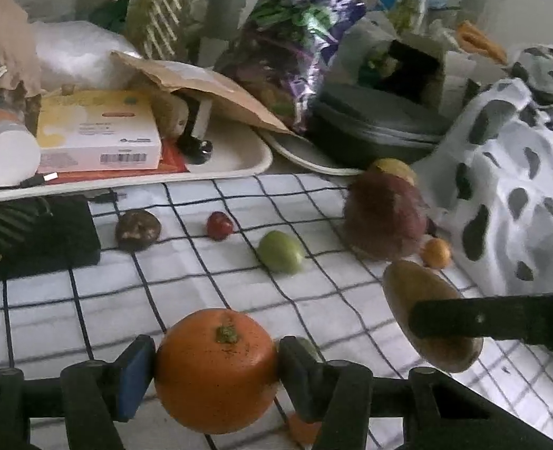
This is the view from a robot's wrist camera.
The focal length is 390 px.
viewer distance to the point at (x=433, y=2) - 96.1 centimetres.
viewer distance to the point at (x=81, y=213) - 26.6 centimetres.
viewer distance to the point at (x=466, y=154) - 41.6 centimetres.
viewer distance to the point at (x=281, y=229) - 33.6 centimetres.
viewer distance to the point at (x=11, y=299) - 19.8 centimetres.
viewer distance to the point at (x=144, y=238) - 26.0 centimetres.
